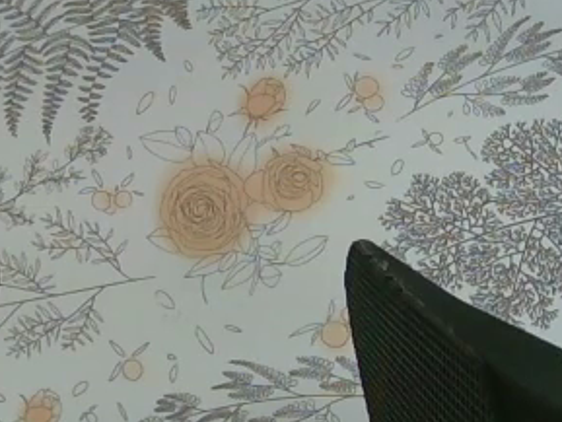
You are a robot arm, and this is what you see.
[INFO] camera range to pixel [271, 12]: 347mm
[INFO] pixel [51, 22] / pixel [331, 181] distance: 157mm
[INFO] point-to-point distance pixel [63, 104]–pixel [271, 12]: 107mm
